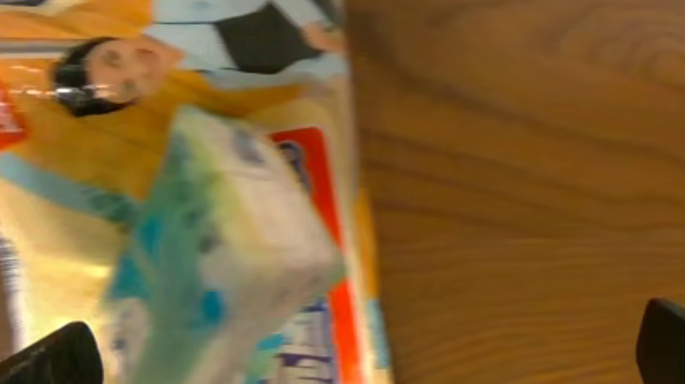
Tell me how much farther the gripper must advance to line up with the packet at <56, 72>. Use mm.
40 millimetres
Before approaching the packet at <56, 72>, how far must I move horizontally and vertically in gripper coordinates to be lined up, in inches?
left 2.6 inches, up 1.7 inches
